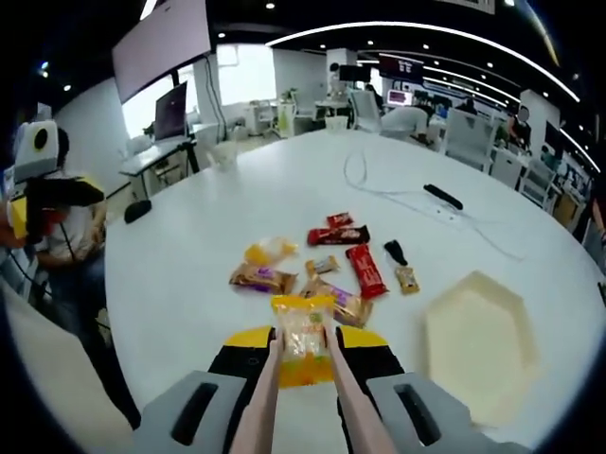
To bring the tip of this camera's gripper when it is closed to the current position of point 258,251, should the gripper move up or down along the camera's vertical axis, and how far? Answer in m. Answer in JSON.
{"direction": "up", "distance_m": 0.032}

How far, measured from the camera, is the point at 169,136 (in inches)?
24.78

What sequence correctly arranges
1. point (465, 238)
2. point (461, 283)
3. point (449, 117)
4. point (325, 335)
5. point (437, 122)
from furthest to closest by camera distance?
point (437, 122) → point (449, 117) → point (465, 238) → point (461, 283) → point (325, 335)

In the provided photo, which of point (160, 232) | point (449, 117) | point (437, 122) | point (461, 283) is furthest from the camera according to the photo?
point (437, 122)

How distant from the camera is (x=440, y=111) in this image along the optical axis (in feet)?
12.68

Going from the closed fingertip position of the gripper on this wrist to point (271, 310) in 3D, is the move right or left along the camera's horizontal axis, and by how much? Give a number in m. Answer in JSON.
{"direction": "left", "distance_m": 0.053}

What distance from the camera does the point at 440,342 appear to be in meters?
0.17

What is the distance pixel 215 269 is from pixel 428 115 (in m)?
2.27

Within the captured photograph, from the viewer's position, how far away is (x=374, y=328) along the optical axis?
20.0 cm

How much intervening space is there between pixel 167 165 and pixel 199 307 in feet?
13.51

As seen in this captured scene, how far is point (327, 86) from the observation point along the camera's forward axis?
5184 mm

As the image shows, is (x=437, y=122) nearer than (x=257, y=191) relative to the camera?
No

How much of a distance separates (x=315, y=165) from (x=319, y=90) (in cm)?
630.0

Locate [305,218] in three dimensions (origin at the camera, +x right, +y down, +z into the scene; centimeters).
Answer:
(-0.2, -3.0, 36.3)

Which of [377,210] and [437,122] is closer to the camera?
[377,210]

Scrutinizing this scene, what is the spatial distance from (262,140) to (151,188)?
9.310 ft

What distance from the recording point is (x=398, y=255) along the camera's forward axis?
273 mm

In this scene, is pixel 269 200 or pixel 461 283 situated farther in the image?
pixel 269 200

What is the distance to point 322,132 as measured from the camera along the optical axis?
3.041ft

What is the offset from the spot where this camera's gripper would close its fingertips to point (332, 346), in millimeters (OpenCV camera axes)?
(1, -2, -43)

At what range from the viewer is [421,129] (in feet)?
5.16

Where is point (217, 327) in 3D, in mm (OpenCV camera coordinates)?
(-106, 111, 204)

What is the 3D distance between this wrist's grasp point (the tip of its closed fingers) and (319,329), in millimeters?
10

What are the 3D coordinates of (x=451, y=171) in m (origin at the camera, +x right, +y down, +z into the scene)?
(0.527, -0.229, 0.565)

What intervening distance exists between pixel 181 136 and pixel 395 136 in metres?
1.72

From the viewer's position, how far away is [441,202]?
0.40 meters

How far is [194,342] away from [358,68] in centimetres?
426.1
